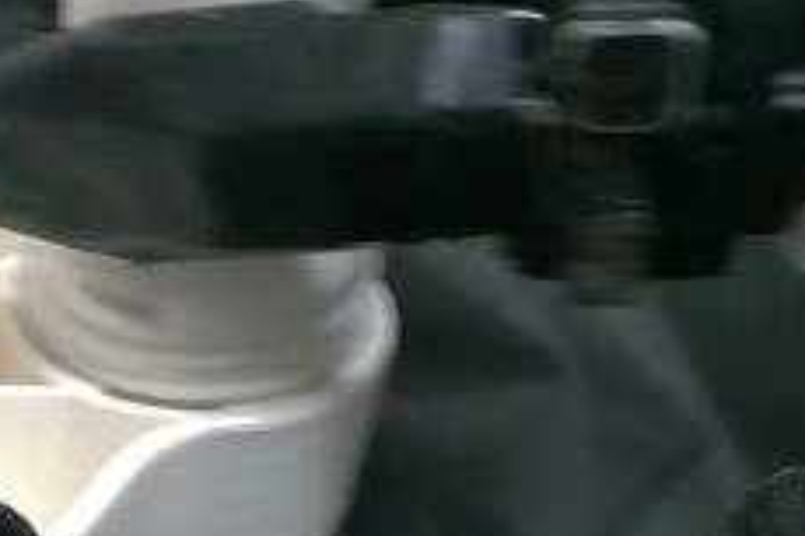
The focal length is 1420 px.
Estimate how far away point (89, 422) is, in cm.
18.8
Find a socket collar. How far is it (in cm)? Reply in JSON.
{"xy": [187, 362], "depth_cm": 18.6}
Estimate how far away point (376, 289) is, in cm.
20.3
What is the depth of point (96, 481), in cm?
17.7
